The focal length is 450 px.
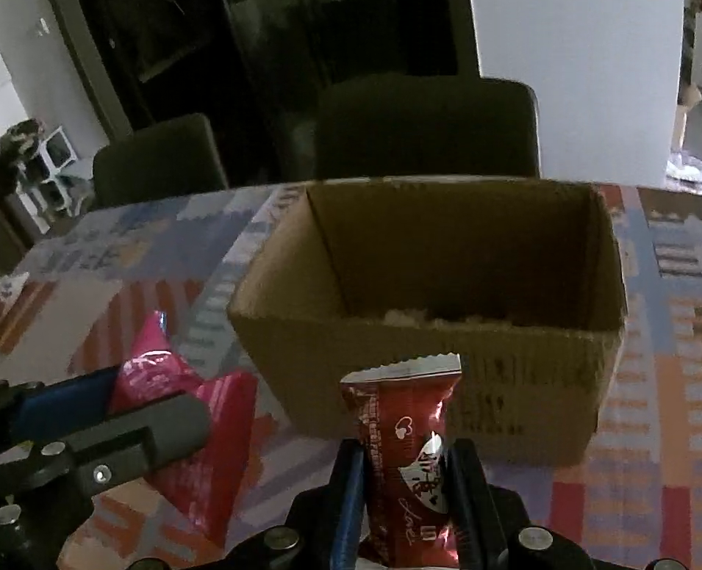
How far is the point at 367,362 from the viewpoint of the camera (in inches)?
10.12

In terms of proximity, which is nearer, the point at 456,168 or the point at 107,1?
the point at 456,168

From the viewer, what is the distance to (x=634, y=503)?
0.819 feet

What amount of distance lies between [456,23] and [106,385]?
127.3 centimetres

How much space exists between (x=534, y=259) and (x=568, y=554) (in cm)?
30.6

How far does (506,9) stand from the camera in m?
1.02

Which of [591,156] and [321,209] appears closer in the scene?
[321,209]

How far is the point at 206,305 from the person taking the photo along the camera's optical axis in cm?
54.1

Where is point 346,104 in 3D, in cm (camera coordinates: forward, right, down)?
(70.6, -1.3, -29.7)

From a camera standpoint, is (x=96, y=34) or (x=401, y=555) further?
(x=96, y=34)

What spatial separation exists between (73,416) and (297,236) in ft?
0.81

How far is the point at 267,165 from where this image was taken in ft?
5.91

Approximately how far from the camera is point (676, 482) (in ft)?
0.81

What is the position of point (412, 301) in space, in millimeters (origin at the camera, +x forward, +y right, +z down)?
(413, 56, 15)

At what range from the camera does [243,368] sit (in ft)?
1.48

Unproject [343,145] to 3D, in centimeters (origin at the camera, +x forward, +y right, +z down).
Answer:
(72.5, -1.6, -23.1)

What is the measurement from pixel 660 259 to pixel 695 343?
0.12 metres

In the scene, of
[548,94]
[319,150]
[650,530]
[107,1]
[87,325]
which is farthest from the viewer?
[107,1]

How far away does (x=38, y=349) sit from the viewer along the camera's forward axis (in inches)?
23.55

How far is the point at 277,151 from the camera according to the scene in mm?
1741

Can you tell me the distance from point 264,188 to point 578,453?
612mm

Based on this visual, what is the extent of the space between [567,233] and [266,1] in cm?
143.0

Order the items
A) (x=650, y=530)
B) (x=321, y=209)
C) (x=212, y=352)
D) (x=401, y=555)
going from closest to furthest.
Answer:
(x=401, y=555) → (x=650, y=530) → (x=321, y=209) → (x=212, y=352)
